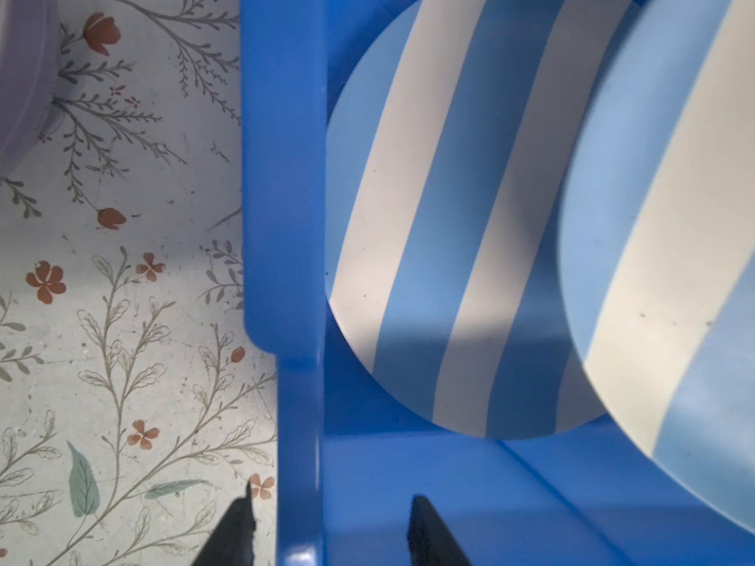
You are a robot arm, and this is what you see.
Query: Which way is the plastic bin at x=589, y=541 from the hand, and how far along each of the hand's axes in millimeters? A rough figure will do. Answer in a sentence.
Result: To bring the fingertips to the plastic bin, the gripper must move 87 millimetres right, 38 millimetres down and 19 millimetres forward.
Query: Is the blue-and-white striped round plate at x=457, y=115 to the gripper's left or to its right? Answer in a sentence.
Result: To grasp the blue-and-white striped round plate at x=457, y=115, the jaws have to slide right.
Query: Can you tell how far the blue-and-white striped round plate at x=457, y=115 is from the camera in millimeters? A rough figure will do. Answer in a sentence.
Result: The blue-and-white striped round plate at x=457, y=115 lies at roughly 185 millimetres from the camera.
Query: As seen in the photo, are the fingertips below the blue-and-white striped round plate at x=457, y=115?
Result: Yes.
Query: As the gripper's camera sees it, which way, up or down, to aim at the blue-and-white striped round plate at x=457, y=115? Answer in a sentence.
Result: The gripper, to aim squarely at the blue-and-white striped round plate at x=457, y=115, must move in the image up.
